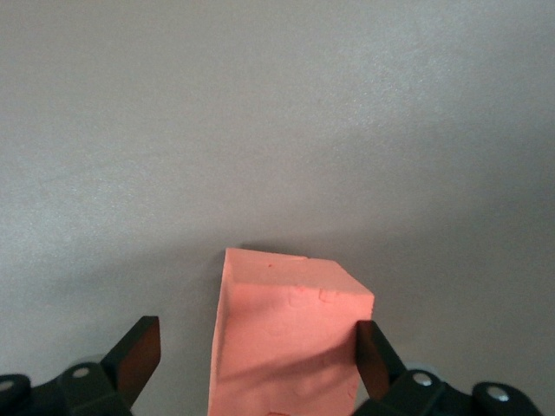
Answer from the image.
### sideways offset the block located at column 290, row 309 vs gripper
right by 1.4 centimetres

